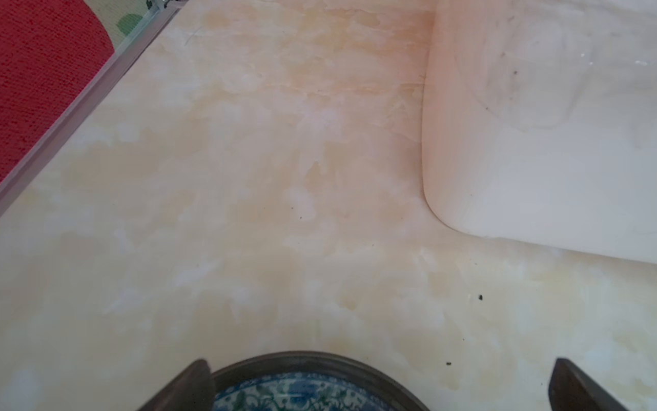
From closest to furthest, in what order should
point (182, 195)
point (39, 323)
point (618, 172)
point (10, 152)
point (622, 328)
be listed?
point (618, 172)
point (622, 328)
point (39, 323)
point (182, 195)
point (10, 152)

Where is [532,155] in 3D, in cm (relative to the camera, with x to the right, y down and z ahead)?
(8.4, -1.9, 13.0)

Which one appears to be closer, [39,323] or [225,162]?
[39,323]

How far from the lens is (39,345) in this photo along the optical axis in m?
0.18

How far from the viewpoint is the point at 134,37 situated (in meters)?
0.39

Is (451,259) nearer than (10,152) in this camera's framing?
Yes

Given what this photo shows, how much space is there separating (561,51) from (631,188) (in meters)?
0.08

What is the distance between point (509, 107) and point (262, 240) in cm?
14.0

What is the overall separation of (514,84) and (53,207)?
24.3 centimetres

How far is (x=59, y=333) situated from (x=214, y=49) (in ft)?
0.70

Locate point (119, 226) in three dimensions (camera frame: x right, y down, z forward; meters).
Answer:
(-0.111, 0.009, 0.209)

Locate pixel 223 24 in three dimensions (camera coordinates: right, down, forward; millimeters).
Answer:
(-92, -154, 319)

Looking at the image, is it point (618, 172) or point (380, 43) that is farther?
point (380, 43)

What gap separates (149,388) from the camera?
0.16 meters

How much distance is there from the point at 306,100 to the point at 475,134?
0.510ft

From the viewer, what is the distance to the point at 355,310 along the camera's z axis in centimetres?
17.5

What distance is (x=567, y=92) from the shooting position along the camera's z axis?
10.4 cm

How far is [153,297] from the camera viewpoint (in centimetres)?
18.5

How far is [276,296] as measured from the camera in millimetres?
181

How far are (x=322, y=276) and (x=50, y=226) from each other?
0.15 m

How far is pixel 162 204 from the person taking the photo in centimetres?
21.5

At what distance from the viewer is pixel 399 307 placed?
0.17 meters

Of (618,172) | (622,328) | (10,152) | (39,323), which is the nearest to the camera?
(618,172)
